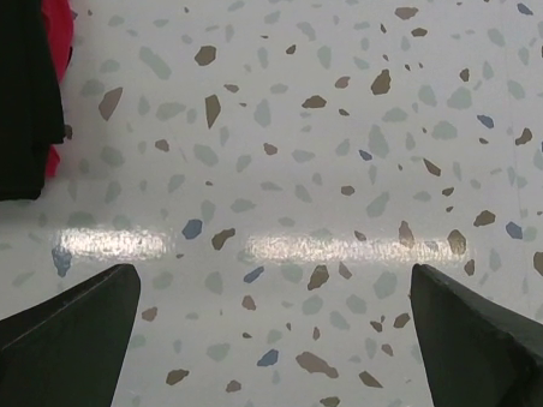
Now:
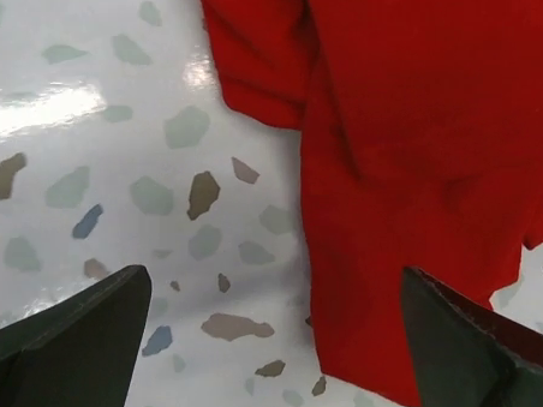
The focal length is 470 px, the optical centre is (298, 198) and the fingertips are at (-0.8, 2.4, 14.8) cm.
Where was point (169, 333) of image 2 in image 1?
[277, 355]
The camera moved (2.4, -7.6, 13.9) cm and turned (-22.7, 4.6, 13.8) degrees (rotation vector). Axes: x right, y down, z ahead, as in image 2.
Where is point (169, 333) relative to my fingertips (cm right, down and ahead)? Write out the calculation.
Match in image 1: (277, 355)
Lens distortion: small
With the camera's turn undone = (277, 355) rotated by (22.7, -4.6, -13.8) degrees = (255, 170)
Disparity in y = 170 − 333 = -163 px
Pixels from centre = 170 − 198 = -28 px
Depth = (focal length × move down − pixels from centre × move ahead) / disparity = (470 × (-7.6) − (-28) × 13.9) / (-163) = (-3572 − (-389.2)) / (-163) = -3182.8 / (-163) = 19.5 cm
Right of the camera = (x − centre x) × depth / focal length = (169 − 298) × 19.5 / 470 = -5.4 cm
Down from the camera = (y − centre y) × depth / focal length = (333 − 198) × 19.5 / 470 = 5.6 cm
From the fingertips = (right, down, depth) − fingertips = (-5.4, 5.6, 19.5) − (-0.8, 2.4, 14.8) = (-4.6, 3.2, 4.7) cm
Would the fingertips close on that exact spot? no
